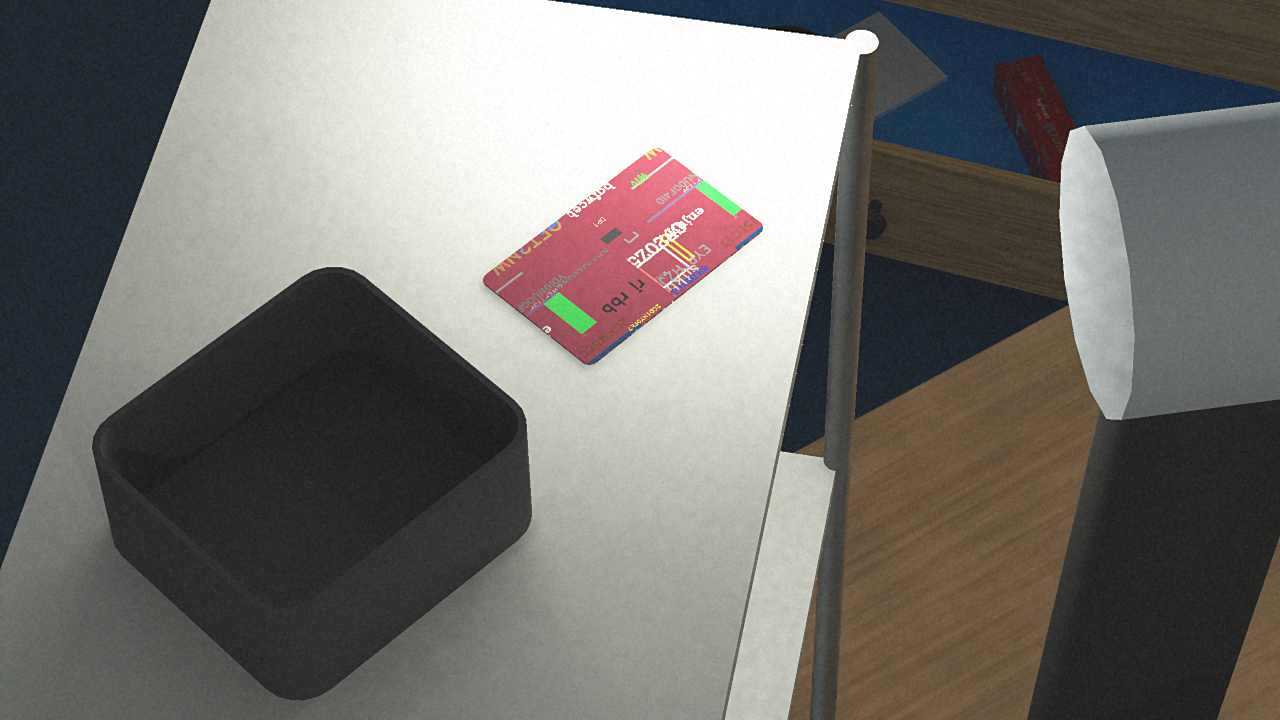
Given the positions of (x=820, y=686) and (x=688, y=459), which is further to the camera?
(x=820, y=686)

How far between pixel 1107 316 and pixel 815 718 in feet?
1.937

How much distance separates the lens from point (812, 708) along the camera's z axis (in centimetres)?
158.8

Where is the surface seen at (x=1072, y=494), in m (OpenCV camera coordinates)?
(0.222, 0.069, 1.753)

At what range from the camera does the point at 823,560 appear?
1.490 metres

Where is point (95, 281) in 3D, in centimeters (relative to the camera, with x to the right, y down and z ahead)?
(-47.1, -6.8, 296.0)

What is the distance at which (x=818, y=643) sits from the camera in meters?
1.542

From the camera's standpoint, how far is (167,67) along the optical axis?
311.4 cm

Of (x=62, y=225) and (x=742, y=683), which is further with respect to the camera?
(x=62, y=225)

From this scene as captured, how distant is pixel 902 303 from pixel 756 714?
159.4 centimetres

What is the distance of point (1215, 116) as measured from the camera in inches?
40.53

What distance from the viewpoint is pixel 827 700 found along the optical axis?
1.577m

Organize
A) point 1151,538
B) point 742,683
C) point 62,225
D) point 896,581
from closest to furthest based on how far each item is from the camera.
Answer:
point 1151,538 < point 742,683 < point 896,581 < point 62,225

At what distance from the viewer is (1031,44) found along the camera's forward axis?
2.924 metres

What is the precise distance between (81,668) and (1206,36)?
176.2 cm

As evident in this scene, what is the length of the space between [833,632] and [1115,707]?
0.303 meters

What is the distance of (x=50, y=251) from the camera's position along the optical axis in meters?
2.981
